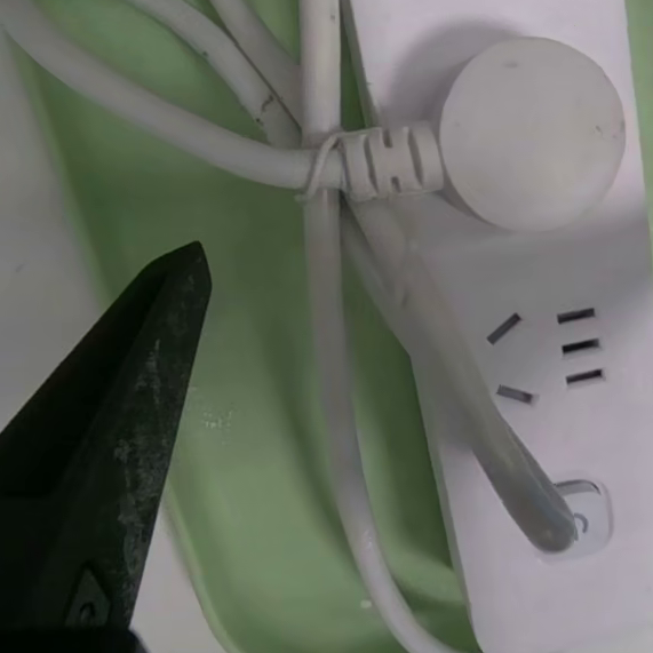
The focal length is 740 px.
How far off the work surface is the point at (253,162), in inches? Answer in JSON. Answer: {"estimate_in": 1.6}
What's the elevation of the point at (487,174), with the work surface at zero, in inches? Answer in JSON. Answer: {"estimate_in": 1.9}
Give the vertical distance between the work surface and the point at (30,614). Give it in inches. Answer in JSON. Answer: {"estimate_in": 4.3}
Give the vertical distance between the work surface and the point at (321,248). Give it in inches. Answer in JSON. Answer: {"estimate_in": 1.5}
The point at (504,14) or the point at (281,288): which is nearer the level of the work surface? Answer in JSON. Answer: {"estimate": "point at (281,288)"}
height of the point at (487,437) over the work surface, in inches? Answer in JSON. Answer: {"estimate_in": 2.0}
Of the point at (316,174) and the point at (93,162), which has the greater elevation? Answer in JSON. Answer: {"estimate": "point at (316,174)"}
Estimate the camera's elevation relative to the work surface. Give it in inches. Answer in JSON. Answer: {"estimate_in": 6.6}
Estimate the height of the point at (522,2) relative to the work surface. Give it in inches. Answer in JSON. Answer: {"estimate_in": 1.3}
